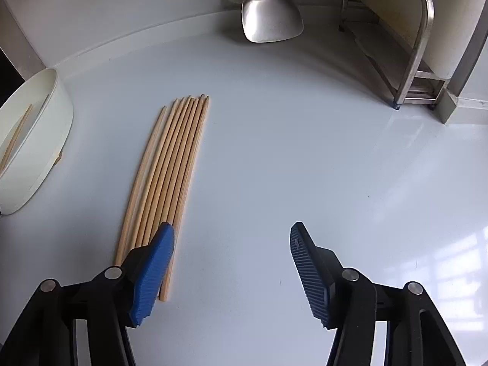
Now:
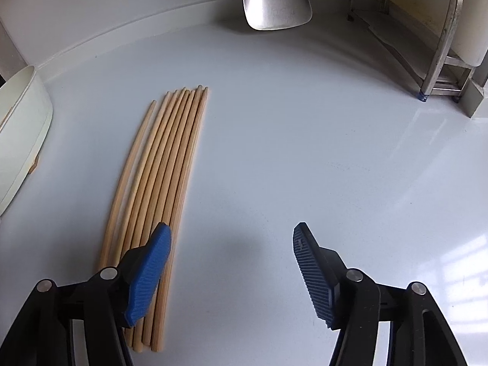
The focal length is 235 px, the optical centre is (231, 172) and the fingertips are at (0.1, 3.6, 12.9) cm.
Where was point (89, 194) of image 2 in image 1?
[106, 194]
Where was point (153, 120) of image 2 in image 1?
[163, 125]
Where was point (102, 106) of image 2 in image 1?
[118, 110]
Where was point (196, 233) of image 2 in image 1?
[199, 232]
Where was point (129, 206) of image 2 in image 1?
[142, 205]
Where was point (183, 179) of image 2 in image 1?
[185, 181]
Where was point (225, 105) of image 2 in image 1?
[222, 112]
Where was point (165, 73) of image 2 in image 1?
[173, 81]
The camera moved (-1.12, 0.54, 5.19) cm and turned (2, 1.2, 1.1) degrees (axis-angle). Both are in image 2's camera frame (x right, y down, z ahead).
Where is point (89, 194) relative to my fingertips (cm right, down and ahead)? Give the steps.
Same point in image 1: (106, 194)
Lens distortion: too large to triangulate
Depth ≈ 18.9 cm
Right of the camera ≈ -13.2 cm
Down from the camera ≈ 2.0 cm
Offset = (right, down, depth) - fingertips = (-13.2, 2.0, 18.9) - (0.1, 3.6, 12.9) = (-13.3, -1.6, 6.0) cm
Would the fingertips close on that exact spot? no
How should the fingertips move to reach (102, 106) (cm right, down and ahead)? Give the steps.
Same point in image 1: (118, 110)
Lens distortion: too large to triangulate
Depth ≈ 25.8 cm
Right of the camera ≈ -16.5 cm
Down from the camera ≈ -8.4 cm
Offset = (right, down, depth) - fingertips = (-16.5, -8.4, 25.8) - (0.1, 3.6, 12.9) = (-16.6, -12.0, 12.9) cm
Would the fingertips close on that exact spot? no
